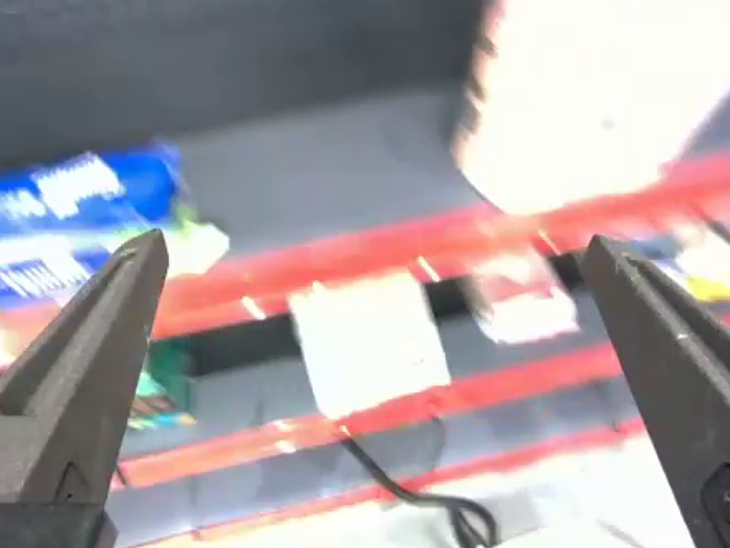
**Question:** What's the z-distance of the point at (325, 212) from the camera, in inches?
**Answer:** 16.5in

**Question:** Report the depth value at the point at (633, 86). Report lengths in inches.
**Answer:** 12.7in

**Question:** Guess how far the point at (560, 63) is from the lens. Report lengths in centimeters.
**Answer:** 30.6cm

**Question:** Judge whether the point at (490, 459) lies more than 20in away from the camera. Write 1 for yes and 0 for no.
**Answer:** 1

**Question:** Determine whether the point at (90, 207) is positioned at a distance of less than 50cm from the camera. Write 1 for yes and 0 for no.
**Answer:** 1

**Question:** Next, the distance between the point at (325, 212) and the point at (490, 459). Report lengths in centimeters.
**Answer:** 87.1cm

